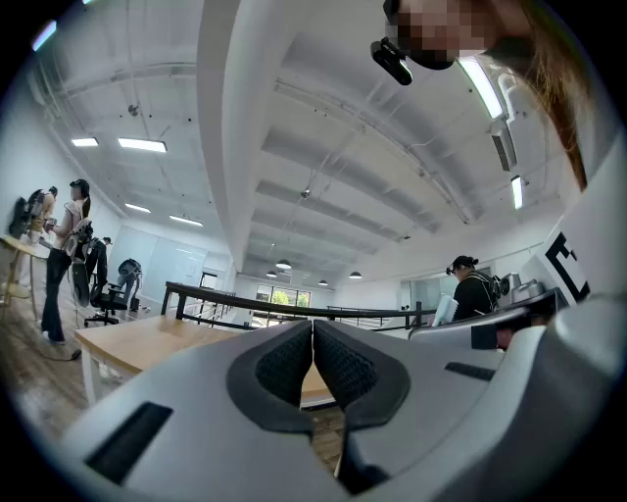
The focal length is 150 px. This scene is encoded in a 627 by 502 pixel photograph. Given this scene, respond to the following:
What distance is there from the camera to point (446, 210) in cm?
363.1

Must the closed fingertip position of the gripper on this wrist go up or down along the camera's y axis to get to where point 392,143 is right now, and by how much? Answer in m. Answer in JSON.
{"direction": "up", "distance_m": 1.821}

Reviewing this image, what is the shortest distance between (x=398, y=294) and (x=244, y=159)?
699.5 centimetres

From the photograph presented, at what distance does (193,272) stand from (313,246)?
5279mm

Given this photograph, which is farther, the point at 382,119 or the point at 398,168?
the point at 398,168

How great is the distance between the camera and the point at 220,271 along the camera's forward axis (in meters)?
5.68

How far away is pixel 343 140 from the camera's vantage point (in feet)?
7.78

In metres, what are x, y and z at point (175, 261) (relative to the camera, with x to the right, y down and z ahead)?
(-5.437, 0.456, 4.659)

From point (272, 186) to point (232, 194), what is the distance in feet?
7.15

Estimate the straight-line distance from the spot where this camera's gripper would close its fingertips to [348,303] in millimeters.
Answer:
7570

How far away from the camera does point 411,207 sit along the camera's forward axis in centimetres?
386.0

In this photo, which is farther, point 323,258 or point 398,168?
point 323,258

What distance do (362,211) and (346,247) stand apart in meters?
2.37

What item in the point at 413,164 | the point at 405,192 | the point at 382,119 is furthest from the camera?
the point at 405,192

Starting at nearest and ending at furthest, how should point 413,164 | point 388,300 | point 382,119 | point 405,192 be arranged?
point 382,119 → point 413,164 → point 405,192 → point 388,300

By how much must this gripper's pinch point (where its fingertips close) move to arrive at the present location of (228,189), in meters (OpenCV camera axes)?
(-1.096, -0.833, 1.589)

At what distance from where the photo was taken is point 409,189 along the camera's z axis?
10.655ft

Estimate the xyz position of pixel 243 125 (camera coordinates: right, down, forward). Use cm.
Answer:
(-74.6, -133.5, 123.7)

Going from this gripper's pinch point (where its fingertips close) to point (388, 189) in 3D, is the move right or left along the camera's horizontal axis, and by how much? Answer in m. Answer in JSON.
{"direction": "right", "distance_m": 1.919}

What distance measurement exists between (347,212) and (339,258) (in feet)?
10.27

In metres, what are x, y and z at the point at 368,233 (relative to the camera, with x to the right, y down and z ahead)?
(2.262, -0.648, 5.766)

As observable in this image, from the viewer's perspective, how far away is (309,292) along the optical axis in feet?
24.42

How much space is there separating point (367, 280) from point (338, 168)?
5.36m

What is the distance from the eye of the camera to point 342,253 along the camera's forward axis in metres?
7.35

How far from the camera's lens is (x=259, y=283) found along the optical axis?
7.09 m

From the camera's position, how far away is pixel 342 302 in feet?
23.58
